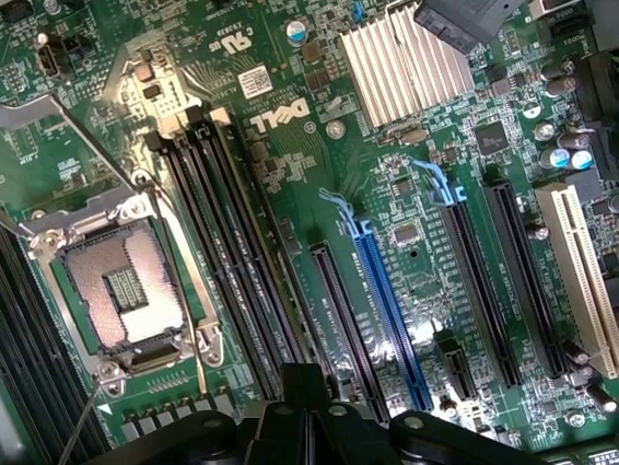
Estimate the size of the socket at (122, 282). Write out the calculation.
Physical size ≈ 6.0 cm
Edge pixels: (102, 232), (148, 343)
Apparent size = √((148 - 102)² + (343 - 232)²) = 120 px
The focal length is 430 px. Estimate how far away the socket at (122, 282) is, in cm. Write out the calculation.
Distance = focal length × physical size / apparent size = 430 × 6.0 / 120 = 21.5 cm
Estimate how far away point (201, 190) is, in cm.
20.0
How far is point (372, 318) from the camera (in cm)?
20.5
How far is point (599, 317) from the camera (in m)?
0.182
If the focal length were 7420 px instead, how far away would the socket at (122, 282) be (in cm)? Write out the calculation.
Distance = focal length × physical size / apparent size = 7420 × 6.0 / 120 = 371.0 cm
